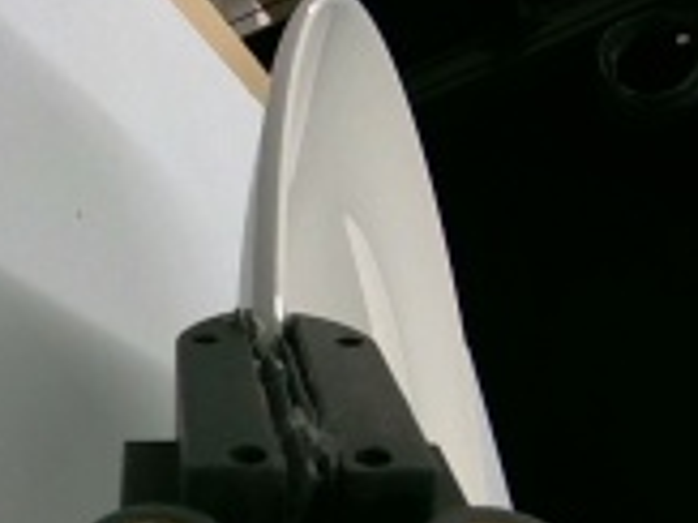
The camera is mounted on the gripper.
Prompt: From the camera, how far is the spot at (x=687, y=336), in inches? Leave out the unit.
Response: 48.9

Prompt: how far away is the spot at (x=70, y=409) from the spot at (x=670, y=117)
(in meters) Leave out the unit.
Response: 1.080

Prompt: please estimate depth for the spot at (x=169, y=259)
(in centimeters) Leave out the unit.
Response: 31.9

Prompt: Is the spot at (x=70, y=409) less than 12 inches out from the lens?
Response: yep

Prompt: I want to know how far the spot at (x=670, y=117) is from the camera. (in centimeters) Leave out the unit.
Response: 119.4

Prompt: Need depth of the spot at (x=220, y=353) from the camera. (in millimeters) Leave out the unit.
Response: 119

